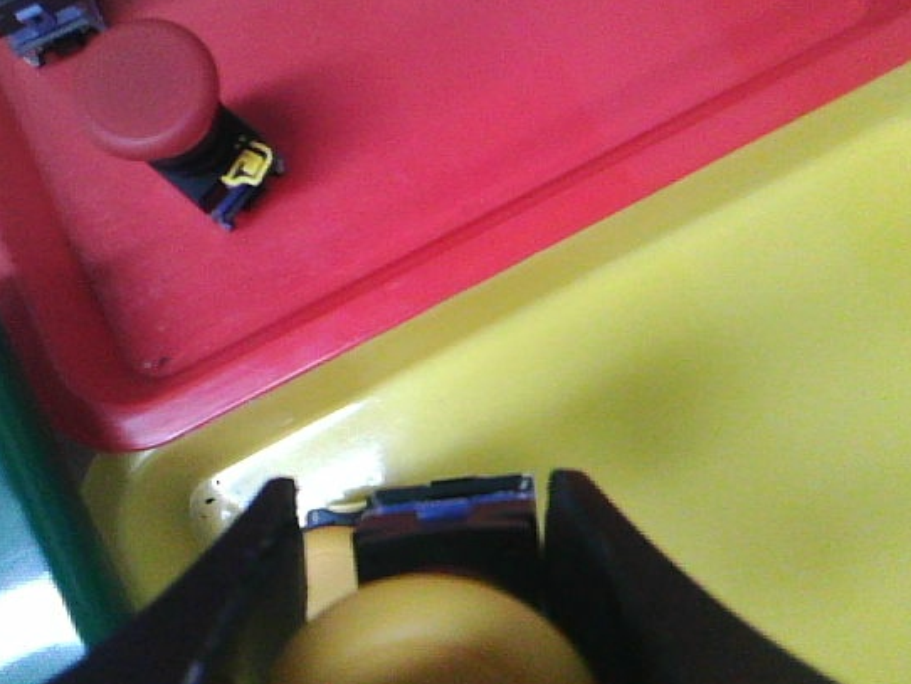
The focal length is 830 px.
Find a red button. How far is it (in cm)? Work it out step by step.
Location: (148, 73)
Endpoints: (78, 90), (217, 90)
Size in pixels = 217 - 78 = 139 px
Real size ≈ 3.5 cm
Depth = focal length × real size / size in pixels = 830 × 3.5 / 139 = 20.9 cm
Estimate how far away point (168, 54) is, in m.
0.212
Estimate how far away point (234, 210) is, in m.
0.266
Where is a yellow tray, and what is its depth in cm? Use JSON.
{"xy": [738, 350], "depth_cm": 27.1}
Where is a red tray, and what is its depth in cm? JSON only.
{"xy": [469, 96], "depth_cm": 28.6}
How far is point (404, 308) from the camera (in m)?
0.247
